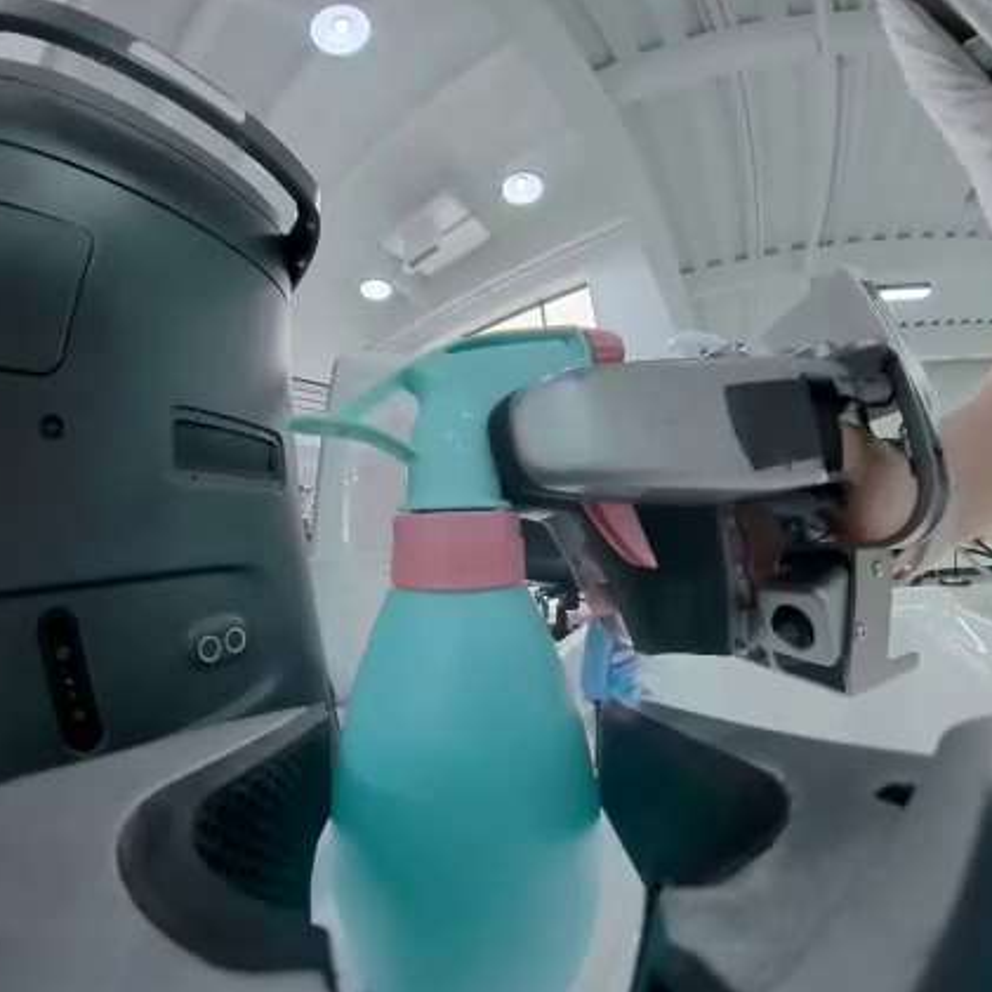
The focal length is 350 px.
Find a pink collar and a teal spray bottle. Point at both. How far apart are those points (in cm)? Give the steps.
Pink collar: pixel (460, 550), depth ~ 7.0 cm
Teal spray bottle: pixel (465, 811), depth ~ 6.0 cm
Offset in the image plane ~ 5.2 cm
Depth offset = 7.0 - 6.0 = 1.0 cm
Straight-line distance = sqrt(offset in the image plane**2 + depth offset**2) = sqrt(5.2**2 + 1.0**2) = 5.3 cm
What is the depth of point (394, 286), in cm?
519.1
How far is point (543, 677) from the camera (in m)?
0.068
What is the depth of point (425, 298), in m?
5.551
